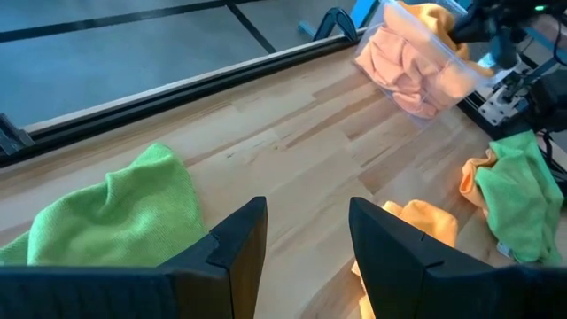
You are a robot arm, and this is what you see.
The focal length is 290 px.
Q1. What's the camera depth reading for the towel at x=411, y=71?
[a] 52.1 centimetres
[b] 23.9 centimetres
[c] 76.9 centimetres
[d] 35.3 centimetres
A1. a

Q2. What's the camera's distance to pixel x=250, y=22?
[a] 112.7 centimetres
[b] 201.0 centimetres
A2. b

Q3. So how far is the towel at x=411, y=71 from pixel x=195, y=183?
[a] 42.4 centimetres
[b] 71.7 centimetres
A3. a

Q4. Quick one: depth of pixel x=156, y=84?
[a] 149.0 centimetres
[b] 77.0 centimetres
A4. a

